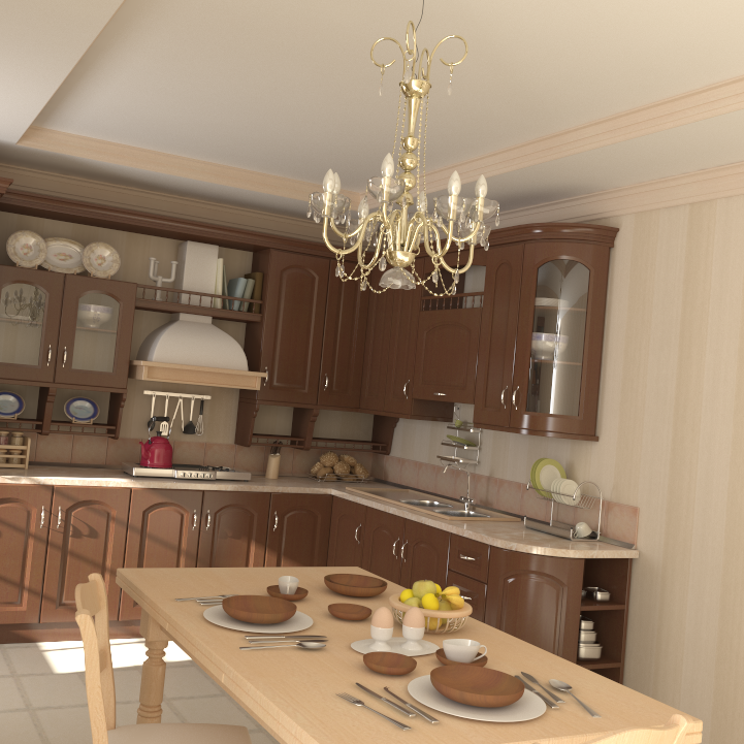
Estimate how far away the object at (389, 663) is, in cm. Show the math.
Edge pixels: (363, 658), (416, 666)
Real size ≈ 12.6 cm
Apparent size = √((416 - 363)² + (666 - 658)²) = 54 px
Focal length ≈ 920 px
Distance = focal length × real size / apparent size = 920 × 12.6 / 54 = 214.7 cm
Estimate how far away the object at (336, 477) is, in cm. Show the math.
Edge pixels: (311, 475), (370, 478)
Real size ≈ 38.6 cm
Apparent size = √((370 - 311)² + (478 - 475)²) = 59 px
Distance = focal length × real size / apparent size = 920 × 38.6 / 59 = 601.9 cm
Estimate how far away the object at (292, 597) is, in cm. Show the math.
Edge pixels: (266, 591), (307, 594)
Real size ≈ 12.5 cm
Apparent size = √((307 - 266)² + (594 - 591)²) = 41 px
Distance = focal length × real size / apparent size = 920 × 12.5 / 41 = 280.5 cm
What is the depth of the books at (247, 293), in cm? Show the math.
Edge pixels: (251, 277), (244, 312)
Real size ≈ 21.5 cm
Apparent size = √((251 - 244)² + (312 - 277)²) = 36 px
Distance = focal length × real size / apparent size = 920 × 21.5 / 36 = 549.4 cm
